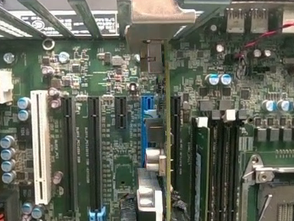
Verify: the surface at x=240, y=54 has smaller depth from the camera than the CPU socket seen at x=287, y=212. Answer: Yes.
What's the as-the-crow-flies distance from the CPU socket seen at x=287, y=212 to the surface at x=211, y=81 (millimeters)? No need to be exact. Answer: 128 mm.
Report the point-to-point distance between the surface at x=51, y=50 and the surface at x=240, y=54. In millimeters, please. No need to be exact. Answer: 140 mm.
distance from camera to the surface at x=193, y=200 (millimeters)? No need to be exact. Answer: 244 mm.
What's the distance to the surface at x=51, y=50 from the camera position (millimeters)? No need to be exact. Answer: 227 mm.
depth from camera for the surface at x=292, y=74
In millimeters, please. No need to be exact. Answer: 238 mm.
